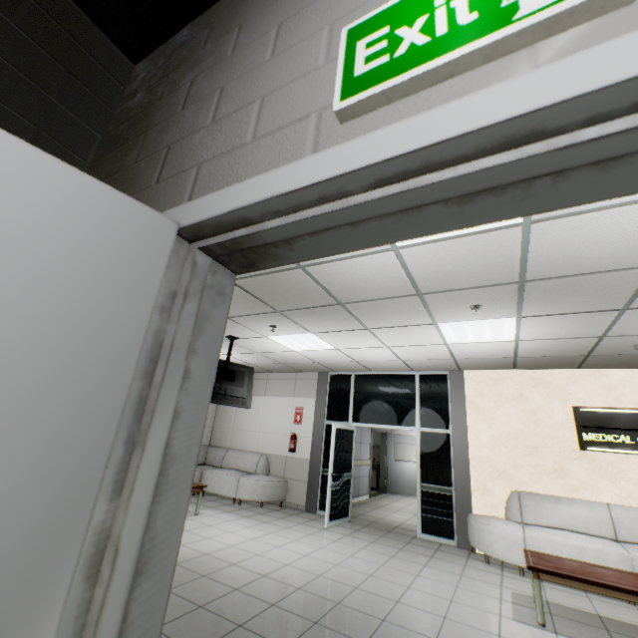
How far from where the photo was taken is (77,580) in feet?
1.92

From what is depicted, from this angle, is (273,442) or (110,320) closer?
(110,320)

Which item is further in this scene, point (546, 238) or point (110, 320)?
point (546, 238)

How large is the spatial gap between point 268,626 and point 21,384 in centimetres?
356

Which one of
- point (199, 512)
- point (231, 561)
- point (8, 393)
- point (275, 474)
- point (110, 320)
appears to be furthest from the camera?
point (275, 474)

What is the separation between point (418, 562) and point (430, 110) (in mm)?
6091

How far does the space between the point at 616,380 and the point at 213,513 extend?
7.95 meters

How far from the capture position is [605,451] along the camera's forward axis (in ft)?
17.6

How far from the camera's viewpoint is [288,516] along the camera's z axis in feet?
22.3

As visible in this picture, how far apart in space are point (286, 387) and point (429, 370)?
3899 mm

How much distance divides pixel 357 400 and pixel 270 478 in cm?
279

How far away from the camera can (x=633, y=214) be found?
7.29ft

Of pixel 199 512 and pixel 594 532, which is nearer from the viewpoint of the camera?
pixel 594 532

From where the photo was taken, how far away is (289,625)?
9.61 ft

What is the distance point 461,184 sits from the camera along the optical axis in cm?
56

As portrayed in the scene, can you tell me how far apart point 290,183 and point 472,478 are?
7092mm

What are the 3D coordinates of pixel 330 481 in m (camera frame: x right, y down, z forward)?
(0.24, 3.34, 6.54)

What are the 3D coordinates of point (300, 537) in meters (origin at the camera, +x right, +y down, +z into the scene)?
(-0.32, 3.76, 5.48)

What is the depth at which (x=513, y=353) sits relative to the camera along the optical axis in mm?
5465

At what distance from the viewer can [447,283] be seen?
3387mm

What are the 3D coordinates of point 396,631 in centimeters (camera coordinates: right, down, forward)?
(73, 295, 301)

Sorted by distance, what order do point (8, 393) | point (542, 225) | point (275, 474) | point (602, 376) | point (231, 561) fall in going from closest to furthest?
point (8, 393) → point (542, 225) → point (231, 561) → point (602, 376) → point (275, 474)

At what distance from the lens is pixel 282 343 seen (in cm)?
625
